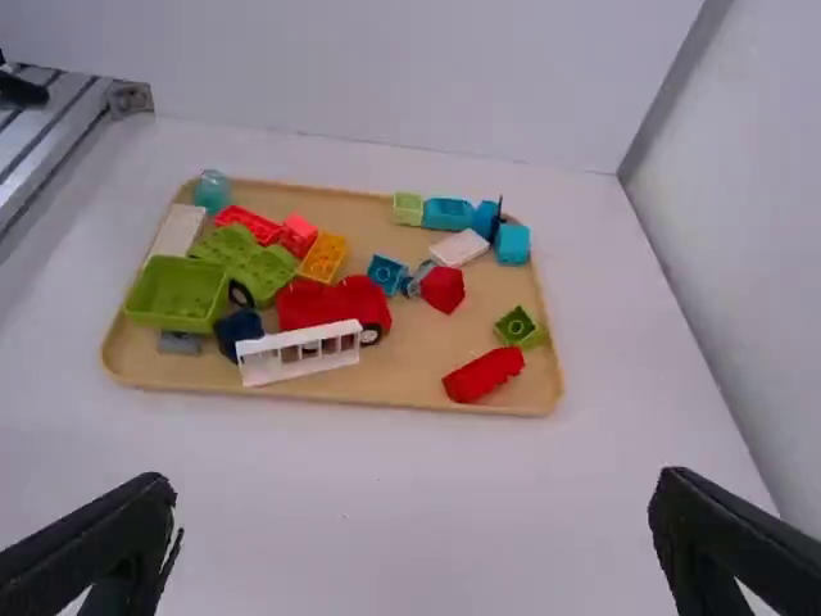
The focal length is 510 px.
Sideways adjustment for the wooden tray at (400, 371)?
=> 1.2 cm to the left
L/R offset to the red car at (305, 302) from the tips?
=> 9.2 cm to the left
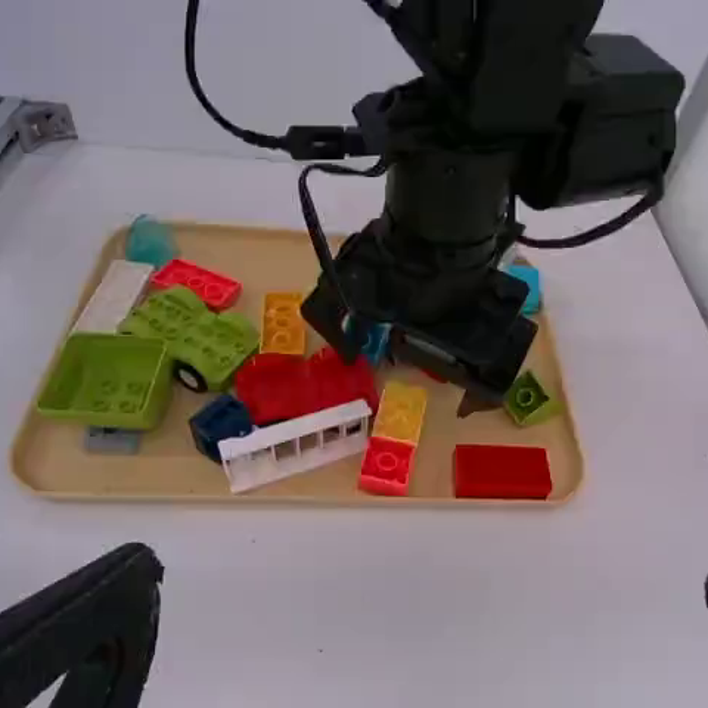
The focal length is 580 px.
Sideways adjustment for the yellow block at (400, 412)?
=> 2.6 cm to the left
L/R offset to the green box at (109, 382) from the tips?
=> 22.2 cm to the left
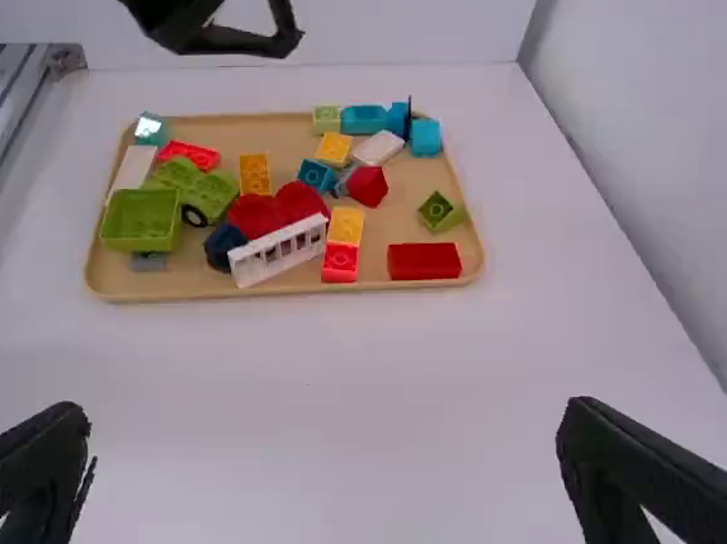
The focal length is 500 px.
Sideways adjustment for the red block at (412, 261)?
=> 8.1 cm to the right
